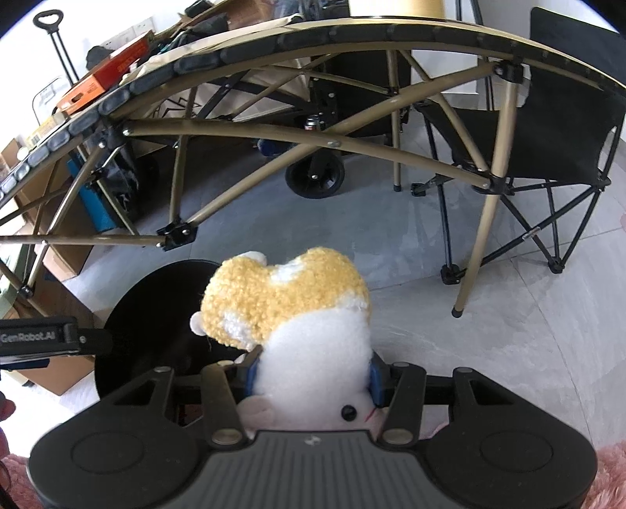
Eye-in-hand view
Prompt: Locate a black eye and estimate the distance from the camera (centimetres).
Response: x=347, y=412, 9.3 cm

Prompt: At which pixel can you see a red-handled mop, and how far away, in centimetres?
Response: not found

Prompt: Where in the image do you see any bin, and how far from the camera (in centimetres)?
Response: x=157, y=309, 37.1 cm

